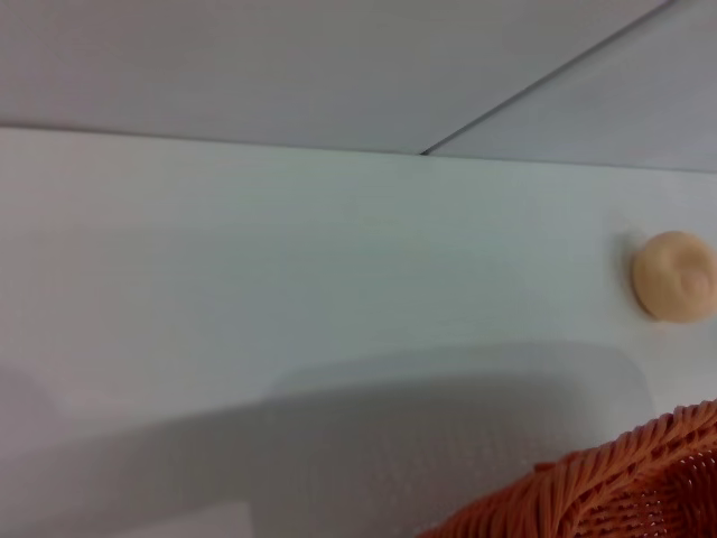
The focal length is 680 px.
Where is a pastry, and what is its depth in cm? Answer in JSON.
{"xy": [672, 277], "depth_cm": 45.0}
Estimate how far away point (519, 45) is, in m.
0.275
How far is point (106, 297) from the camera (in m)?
0.247
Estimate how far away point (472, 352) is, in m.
0.354
